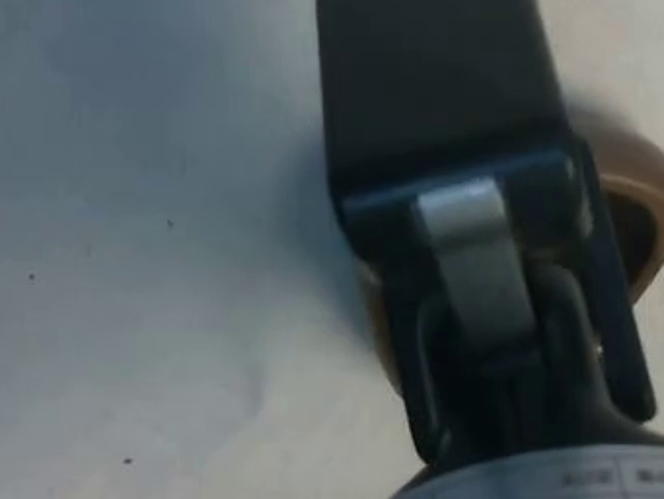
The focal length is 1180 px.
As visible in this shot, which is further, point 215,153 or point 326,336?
point 326,336

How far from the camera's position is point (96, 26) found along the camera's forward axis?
246 mm

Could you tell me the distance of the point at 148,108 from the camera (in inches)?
10.28

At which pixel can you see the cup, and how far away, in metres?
(647, 191), 0.263 metres

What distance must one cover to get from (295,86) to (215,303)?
69 mm

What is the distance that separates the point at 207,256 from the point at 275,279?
0.019 m

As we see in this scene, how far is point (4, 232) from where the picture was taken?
280 millimetres

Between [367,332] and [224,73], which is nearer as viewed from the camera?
[224,73]

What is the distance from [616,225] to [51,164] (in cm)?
13.0

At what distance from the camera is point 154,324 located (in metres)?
0.306

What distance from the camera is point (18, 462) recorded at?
1.103ft

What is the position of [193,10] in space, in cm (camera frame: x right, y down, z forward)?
(-2.9, -4.9, 24.6)

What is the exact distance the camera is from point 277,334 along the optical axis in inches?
12.38

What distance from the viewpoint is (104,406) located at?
0.325m

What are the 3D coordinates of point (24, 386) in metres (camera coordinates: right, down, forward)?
(-0.082, 0.037, 0.316)

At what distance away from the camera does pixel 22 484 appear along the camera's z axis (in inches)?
13.50

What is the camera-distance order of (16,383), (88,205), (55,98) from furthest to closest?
(16,383)
(88,205)
(55,98)
